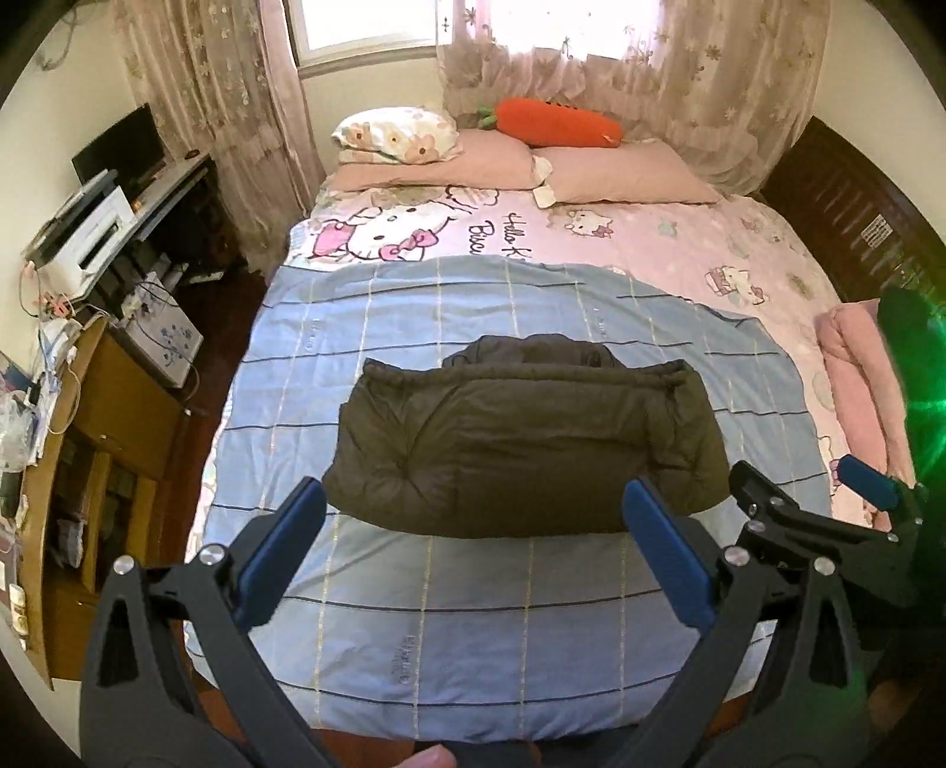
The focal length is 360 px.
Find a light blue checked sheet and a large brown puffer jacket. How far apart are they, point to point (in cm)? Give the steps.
Light blue checked sheet: at (395, 635), depth: about 41.7 cm
Large brown puffer jacket: at (530, 436), depth: about 45.8 cm
Gap across the image: about 34.9 cm
Depth gap = 45.8 - 41.7 = 4.1 cm
Straight-line distance = sqrt(gap across the image^2 + depth gap^2) = sqrt(34.9^2 + 4.1^2) = 35.1 cm
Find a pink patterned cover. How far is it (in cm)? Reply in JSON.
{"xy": [731, 254], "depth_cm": 85.7}
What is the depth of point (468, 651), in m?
0.41
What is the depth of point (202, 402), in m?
1.17
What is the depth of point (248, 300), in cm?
144.5
